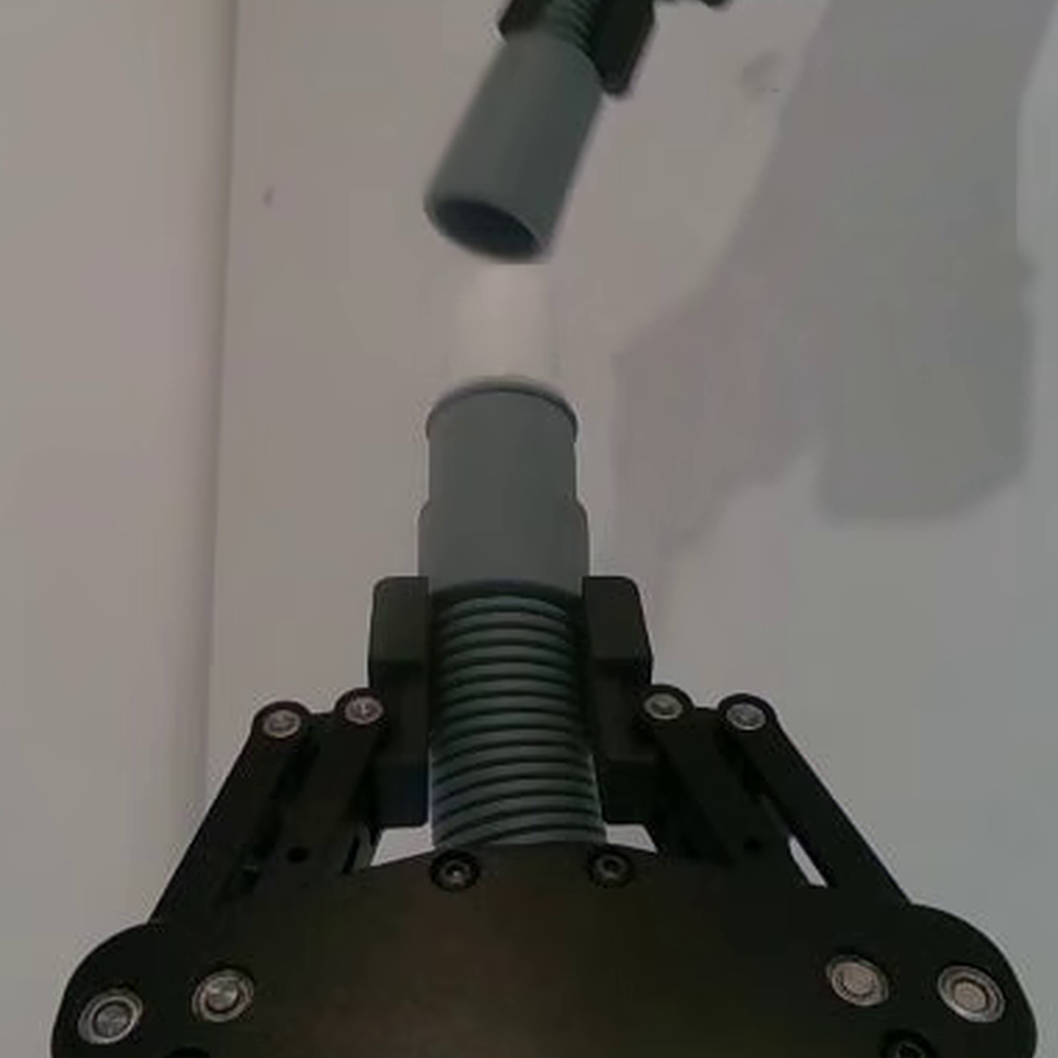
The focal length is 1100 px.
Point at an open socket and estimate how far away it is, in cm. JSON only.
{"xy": [508, 151], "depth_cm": 20.1}
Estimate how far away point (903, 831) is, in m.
0.250
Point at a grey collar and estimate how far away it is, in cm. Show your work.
Position in the image: (502, 488)
Edge pixels: (428, 487), (575, 484)
Size in the image = √((575 − 428)² + (487 − 484)²) = 147 px
Physical size ≈ 2.3 cm
Distance = focal length × physical size ÷ size in the image = 1100 × 2.3 ÷ 147 = 17.2 cm
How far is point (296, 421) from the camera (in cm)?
44.6
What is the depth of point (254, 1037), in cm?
9.3
